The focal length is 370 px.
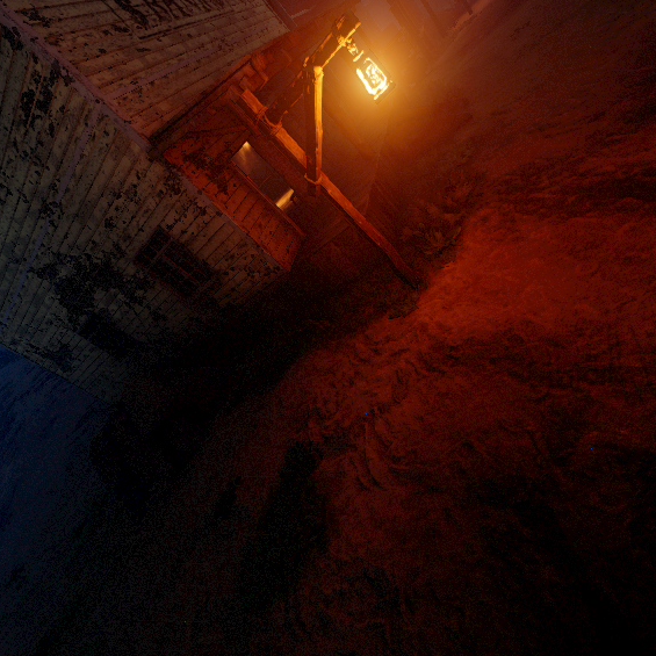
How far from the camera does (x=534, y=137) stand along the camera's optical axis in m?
5.95

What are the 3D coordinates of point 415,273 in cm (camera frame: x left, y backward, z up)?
(-135, -578, 84)

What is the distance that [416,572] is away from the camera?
296 centimetres

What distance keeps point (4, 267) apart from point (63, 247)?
2.28 meters

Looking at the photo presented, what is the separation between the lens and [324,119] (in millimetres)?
12028

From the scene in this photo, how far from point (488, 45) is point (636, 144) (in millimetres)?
9611

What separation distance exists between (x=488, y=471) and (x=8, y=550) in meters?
18.4

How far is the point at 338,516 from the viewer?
3.86 metres

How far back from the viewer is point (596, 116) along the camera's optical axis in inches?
202

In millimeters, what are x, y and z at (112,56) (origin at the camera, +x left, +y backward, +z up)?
(3713, -6348, 4667)

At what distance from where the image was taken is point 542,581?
237 centimetres

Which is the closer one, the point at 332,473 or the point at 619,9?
the point at 332,473

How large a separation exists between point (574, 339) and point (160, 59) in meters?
8.58

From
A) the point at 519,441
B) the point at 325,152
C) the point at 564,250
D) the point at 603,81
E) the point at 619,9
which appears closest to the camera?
the point at 519,441

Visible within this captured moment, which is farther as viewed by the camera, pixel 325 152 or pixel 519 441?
pixel 325 152

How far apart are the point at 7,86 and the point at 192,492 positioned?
7.42 meters

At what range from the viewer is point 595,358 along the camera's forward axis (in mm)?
3043

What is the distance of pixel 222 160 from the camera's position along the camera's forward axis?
730 centimetres

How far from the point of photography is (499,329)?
395cm

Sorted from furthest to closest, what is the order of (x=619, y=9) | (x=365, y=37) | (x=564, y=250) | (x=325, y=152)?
1. (x=365, y=37)
2. (x=325, y=152)
3. (x=619, y=9)
4. (x=564, y=250)

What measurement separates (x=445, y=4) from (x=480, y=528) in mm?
33634

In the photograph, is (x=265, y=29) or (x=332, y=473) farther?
(x=265, y=29)

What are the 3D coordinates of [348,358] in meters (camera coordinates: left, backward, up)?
(-0.32, -5.74, -0.47)
